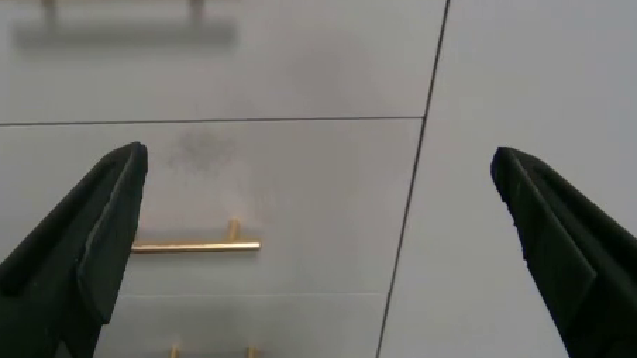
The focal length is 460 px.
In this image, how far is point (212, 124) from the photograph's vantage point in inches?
13.68

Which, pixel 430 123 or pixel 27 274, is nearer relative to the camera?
pixel 27 274

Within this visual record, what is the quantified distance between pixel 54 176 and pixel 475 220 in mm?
384

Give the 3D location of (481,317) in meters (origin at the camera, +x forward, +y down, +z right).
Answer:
(0.582, 0.172, 0.200)

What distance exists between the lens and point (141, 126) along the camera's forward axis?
0.342 meters

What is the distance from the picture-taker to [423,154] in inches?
15.25

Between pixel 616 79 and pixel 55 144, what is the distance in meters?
0.432

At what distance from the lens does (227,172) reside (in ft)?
1.258

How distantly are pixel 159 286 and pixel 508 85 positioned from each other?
0.392 metres

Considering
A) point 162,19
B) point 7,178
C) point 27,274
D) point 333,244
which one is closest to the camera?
point 27,274

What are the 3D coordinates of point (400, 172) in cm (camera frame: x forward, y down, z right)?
(40.0, -0.6, 7.0)

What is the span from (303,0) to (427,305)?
1.307 feet

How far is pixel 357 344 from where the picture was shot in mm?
610

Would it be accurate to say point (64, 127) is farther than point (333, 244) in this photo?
No

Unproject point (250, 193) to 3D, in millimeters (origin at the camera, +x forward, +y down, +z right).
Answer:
(403, 13, -61)

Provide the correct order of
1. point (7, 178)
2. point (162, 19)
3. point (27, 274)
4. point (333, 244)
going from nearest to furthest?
point (27, 274) → point (162, 19) → point (7, 178) → point (333, 244)

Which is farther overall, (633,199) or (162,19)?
(633,199)

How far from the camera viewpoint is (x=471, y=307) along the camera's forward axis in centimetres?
56.4

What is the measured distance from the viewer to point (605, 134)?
1.277ft

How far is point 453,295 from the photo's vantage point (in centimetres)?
54.2

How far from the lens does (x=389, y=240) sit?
46.4 cm

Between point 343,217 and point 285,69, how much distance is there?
0.167 m

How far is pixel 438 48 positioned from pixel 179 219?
265 mm
